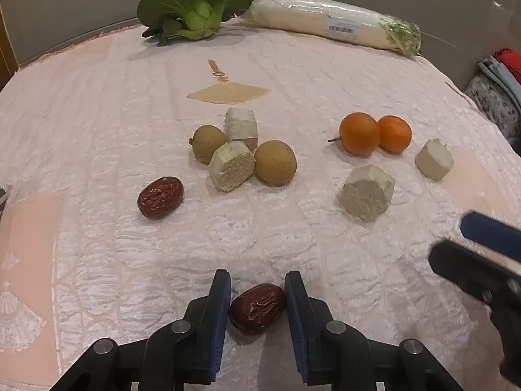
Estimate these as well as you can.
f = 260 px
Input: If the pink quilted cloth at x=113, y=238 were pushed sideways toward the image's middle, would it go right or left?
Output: right
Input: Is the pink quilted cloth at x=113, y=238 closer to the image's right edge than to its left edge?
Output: no
